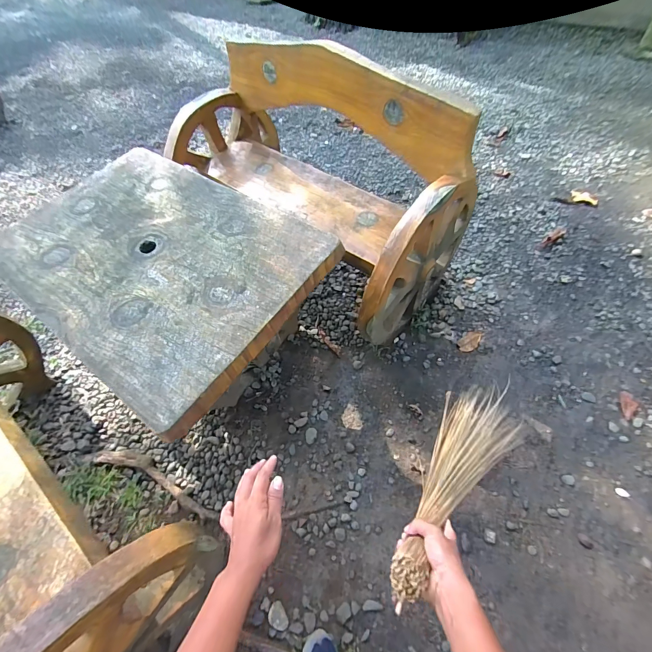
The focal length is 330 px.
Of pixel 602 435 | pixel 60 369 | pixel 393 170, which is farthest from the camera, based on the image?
pixel 393 170

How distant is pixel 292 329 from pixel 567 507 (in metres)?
1.205

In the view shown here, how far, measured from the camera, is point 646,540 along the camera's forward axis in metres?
1.040

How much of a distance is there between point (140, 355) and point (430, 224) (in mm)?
893

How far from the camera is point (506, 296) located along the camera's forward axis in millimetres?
1625

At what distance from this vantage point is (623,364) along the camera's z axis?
137.3cm

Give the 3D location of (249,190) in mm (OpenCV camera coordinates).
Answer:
(-344, -608, 1494)

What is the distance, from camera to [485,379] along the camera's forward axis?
4.516 ft

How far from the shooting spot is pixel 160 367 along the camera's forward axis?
70.7cm

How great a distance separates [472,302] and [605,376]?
59.3 centimetres

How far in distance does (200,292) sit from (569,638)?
54.97 inches

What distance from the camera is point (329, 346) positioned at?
1.515m

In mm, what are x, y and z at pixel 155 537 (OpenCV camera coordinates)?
(-348, 432, 681)

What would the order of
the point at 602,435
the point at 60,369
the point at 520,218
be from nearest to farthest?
the point at 602,435
the point at 60,369
the point at 520,218

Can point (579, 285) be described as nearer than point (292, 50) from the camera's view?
No

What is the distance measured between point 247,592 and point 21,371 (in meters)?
1.579

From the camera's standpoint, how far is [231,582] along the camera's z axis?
1.189ft

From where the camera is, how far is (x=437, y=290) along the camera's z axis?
64.09 inches

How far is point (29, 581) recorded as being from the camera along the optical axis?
70.5 cm

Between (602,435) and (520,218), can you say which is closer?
(602,435)

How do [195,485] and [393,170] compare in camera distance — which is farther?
[393,170]

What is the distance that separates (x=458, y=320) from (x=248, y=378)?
3.250ft

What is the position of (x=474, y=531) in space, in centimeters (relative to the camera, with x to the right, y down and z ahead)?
(48.3, 66.6, 108.1)
